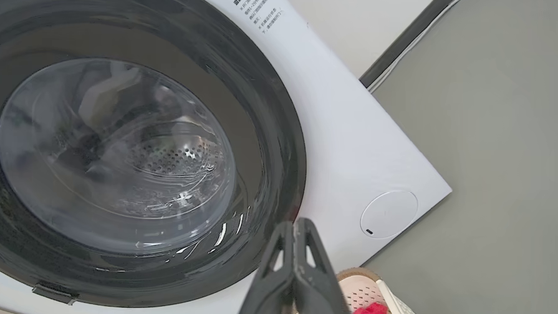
**Question:** What distance separates point (x=140, y=288) from the camera in cm?
**Answer:** Approx. 53.1cm

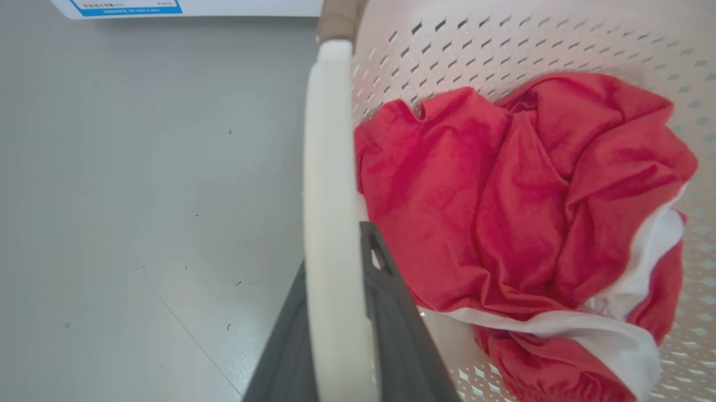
**Question:** What distance separates point (x=259, y=0) from the camera in cm?
**Answer:** Approx. 21.6cm

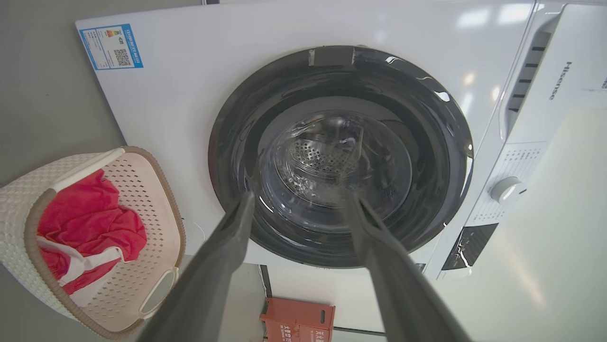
**Question:** What distance separates point (x=93, y=223) from the camera in cm?
**Answer:** Approx. 42.7cm

